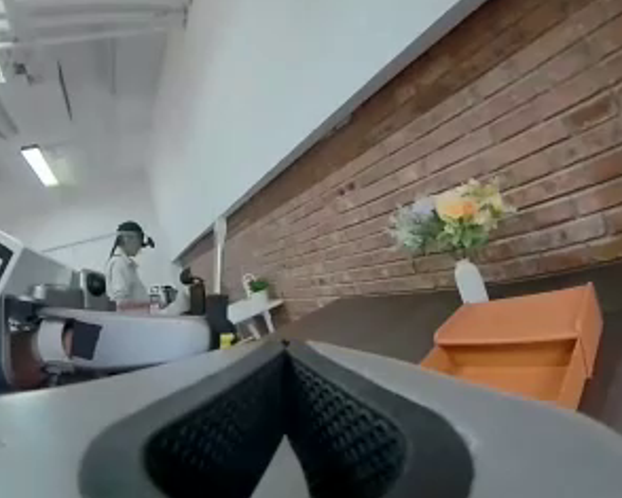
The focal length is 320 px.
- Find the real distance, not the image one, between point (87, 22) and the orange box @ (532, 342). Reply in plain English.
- The orange box @ (532, 342) lies at a distance from point (87, 22) of about 94.8 in.
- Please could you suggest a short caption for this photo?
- Flowers in a vase by a brick wall
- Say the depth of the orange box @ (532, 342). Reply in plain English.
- The orange box @ (532, 342) lies at roughly 16.0 in from the camera.
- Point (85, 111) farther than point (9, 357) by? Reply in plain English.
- Behind point (9, 357), at a greater camera distance, sits point (85, 111), by 102.9 in.
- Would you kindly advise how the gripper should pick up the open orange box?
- Grip one of its side walls gently and lift slowly, keeping it level.
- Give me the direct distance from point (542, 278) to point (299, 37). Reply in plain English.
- Point (542, 278) and point (299, 37) are 41.4 in apart.
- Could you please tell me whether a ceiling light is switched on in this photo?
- Yes, a ceiling light is glowing in the upper left.
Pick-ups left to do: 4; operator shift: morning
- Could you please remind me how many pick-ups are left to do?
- There are 4 pick-ups left to do.
